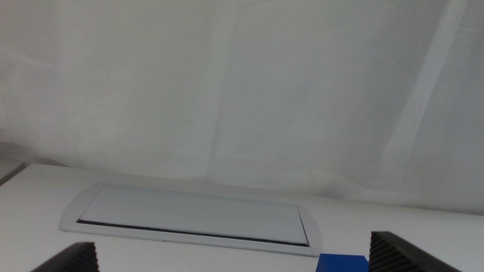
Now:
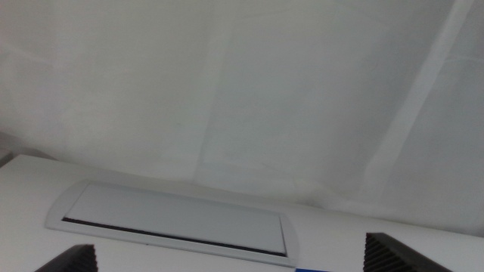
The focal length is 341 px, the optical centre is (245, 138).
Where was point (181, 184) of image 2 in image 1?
[195, 183]
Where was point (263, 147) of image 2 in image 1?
[275, 139]
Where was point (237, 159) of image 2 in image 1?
[249, 153]
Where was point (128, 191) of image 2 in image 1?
[141, 192]
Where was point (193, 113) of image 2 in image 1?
[202, 109]
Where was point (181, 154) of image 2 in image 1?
[193, 152]
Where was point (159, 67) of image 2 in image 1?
[165, 64]
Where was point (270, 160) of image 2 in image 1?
[283, 152]
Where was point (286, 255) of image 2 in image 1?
[308, 245]
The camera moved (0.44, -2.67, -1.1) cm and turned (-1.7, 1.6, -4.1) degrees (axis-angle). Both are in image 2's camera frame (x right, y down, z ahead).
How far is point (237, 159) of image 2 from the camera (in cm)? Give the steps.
In image 1: (249, 153)
Lens distortion: small
With the camera's turn undone = (249, 153) rotated by (1.7, -1.6, 4.1) degrees = (239, 143)
Disparity in y = 143 − 159 = -16 px
Pixels from centre = 143 − 138 = 5 px
Depth = (focal length × move down − pixels from centre × move ahead) / disparity = (341 × (-2.67) − 5 × (-1.1)) / (-16) = (-910.47 − (-5.5)) / (-16) = -904.97 / (-16) = 56.6 cm
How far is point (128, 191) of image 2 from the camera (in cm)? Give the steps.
In image 1: (141, 192)
Lens distortion: small
With the camera's turn undone = (141, 192) rotated by (1.7, -1.6, 4.1) degrees = (128, 174)
Disparity in y = 174 − 191 = -17 px
Pixels from centre = 174 − 138 = 36 px
Depth = (focal length × move down − pixels from centre × move ahead) / disparity = (341 × (-2.67) − 36 × (-1.1)) / (-17) = (-910.47 − (-39.6)) / (-17) = -870.87 / (-17) = 51.2 cm
